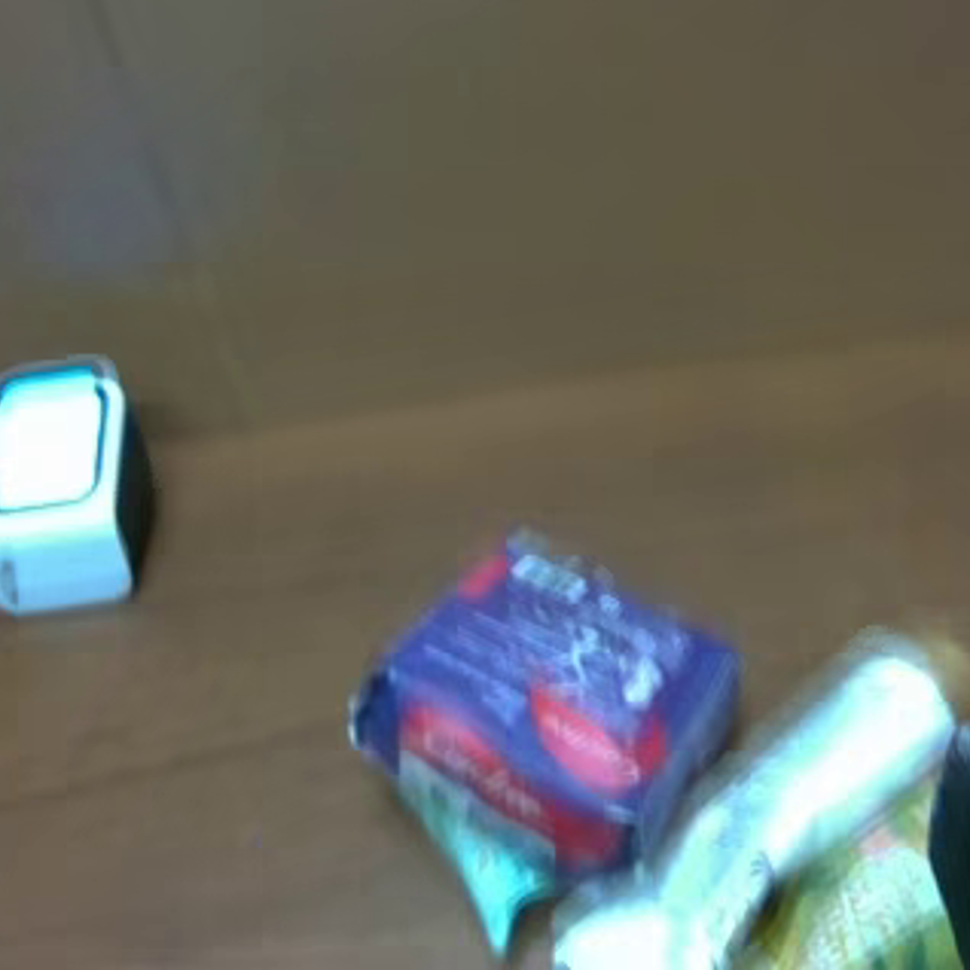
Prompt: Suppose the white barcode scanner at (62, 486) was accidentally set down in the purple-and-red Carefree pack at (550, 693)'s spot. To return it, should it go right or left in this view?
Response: left

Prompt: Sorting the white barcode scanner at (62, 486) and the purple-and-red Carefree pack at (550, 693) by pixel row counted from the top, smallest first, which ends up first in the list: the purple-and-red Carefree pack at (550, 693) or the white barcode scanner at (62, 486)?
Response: the white barcode scanner

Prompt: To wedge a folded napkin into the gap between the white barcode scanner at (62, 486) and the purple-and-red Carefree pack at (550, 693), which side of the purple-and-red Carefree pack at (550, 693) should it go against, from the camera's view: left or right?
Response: left

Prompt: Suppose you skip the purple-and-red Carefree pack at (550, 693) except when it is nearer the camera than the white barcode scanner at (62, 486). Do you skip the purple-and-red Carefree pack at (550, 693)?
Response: no

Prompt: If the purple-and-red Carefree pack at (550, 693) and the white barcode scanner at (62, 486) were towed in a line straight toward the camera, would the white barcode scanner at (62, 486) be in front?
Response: no

